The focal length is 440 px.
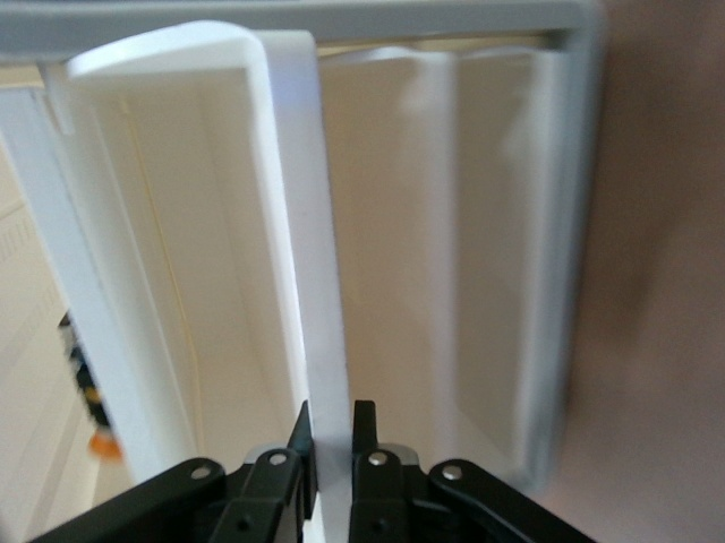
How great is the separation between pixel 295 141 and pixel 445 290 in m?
0.15

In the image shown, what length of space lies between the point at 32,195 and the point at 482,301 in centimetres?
21.0

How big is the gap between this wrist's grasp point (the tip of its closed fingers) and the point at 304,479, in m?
0.04

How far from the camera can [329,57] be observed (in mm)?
167

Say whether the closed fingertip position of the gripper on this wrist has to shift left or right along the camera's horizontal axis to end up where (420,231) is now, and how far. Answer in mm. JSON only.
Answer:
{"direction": "right", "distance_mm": 38}

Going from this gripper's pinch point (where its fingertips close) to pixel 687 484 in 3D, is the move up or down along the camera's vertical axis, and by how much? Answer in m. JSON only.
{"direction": "down", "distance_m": 0.033}

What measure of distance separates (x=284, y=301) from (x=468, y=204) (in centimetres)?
13.3

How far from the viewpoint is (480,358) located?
264mm

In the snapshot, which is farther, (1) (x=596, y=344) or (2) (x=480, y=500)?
(1) (x=596, y=344)

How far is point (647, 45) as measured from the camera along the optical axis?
0.18 m

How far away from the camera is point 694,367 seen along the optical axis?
0.607 feet

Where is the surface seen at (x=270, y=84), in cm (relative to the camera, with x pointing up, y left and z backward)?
(3.9, 2.0, -9.0)

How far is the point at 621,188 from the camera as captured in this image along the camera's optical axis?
0.20 m

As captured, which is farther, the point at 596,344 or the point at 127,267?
the point at 596,344

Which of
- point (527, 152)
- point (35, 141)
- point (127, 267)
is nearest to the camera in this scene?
point (35, 141)

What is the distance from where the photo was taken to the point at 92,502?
0.25 m

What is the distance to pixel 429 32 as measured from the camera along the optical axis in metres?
0.16

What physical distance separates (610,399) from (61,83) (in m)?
0.27

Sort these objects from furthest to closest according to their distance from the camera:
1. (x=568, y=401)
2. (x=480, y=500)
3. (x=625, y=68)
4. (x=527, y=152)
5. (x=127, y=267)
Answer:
1. (x=568, y=401)
2. (x=527, y=152)
3. (x=625, y=68)
4. (x=127, y=267)
5. (x=480, y=500)

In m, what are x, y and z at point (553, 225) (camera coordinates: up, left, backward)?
(0.026, -0.096, -0.225)

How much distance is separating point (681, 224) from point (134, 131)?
30.1cm

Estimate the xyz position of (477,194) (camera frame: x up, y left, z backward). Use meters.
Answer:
(0.043, -0.059, -0.231)

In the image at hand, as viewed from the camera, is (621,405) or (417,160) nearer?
(417,160)

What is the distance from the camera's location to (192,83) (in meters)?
0.15

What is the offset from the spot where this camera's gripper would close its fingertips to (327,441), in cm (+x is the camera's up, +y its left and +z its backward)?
(1.5, 0.1, 3.9)

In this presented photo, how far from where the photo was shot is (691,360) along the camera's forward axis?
186 mm

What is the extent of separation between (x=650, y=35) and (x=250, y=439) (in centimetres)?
31.4
